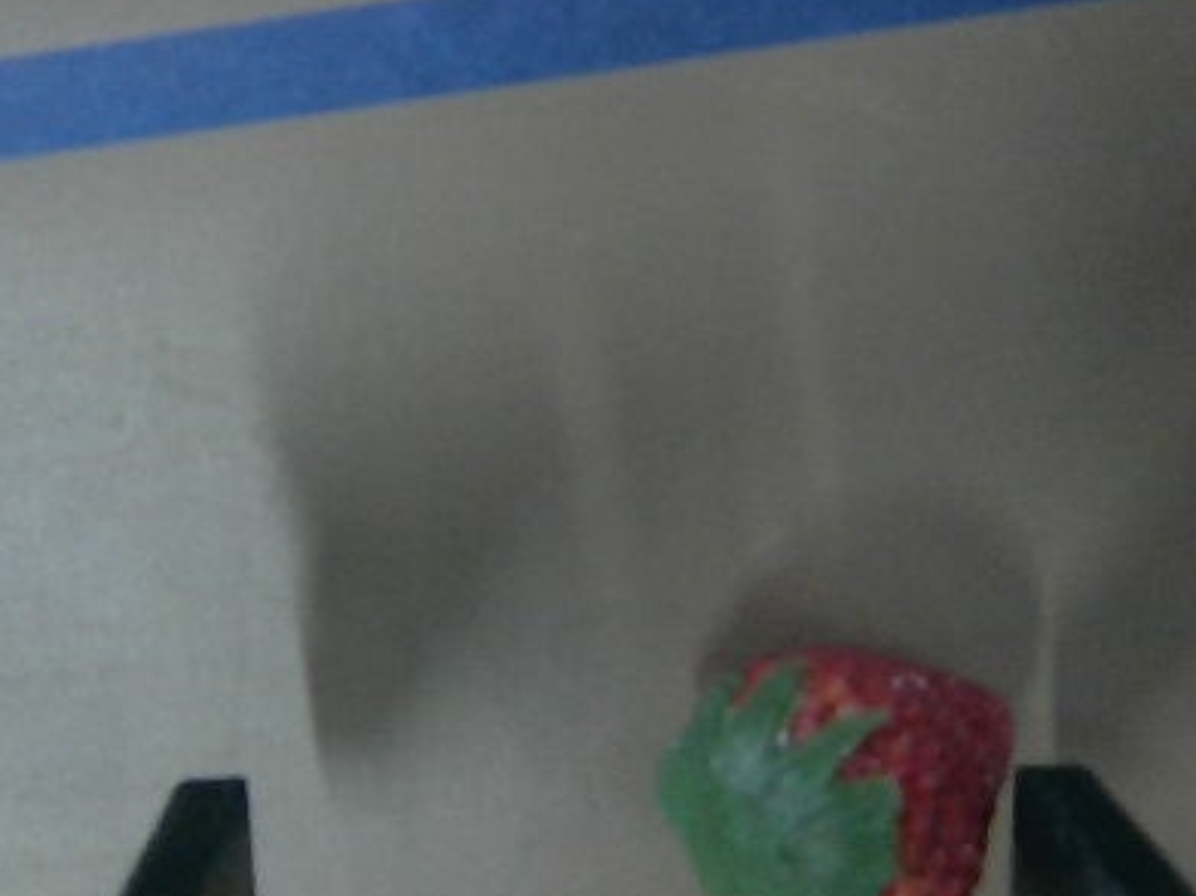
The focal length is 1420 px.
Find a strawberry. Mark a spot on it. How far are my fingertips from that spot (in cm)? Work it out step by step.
Where the fingertips would meet: at (626, 821), depth ≈ 16.0 cm
Strawberry: at (830, 781), depth ≈ 13.4 cm
Forward = object depth - fingertip depth = 13.4 - 16.0 = -2.6 cm
Right of the fingertips ≈ 1.7 cm
Down from the fingertips ≈ -1.3 cm
Total distance = sqrt(forward^2 + right^2 + down^2) = sqrt((-2.6)^2 + 1.7^2 + (-1.3)^2) = 3.4 cm
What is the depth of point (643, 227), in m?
0.148
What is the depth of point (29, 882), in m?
0.166
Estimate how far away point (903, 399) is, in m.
0.152
